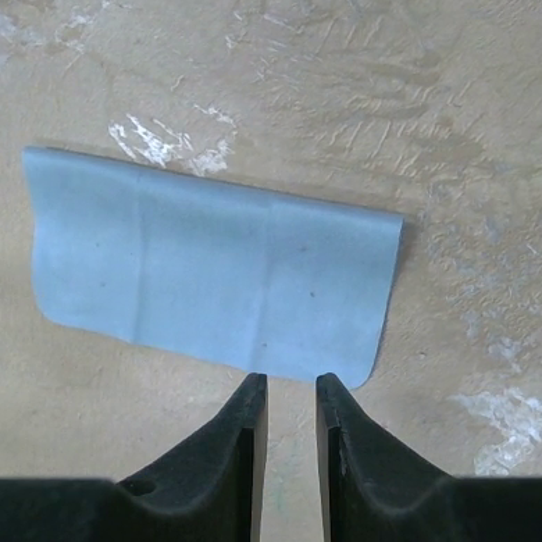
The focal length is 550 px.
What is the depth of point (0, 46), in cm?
19.8
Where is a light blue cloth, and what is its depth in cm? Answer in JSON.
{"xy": [250, 278], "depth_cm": 19.5}
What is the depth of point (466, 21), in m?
0.16
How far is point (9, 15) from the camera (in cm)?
19.4
